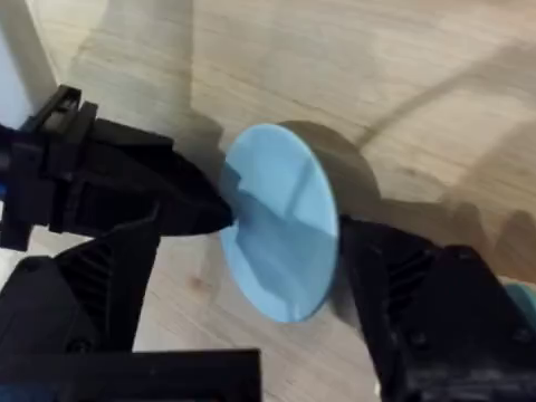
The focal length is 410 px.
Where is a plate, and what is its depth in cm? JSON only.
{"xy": [279, 233], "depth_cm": 23.6}
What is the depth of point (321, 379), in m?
0.270
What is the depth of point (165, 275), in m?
0.323
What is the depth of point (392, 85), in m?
0.222
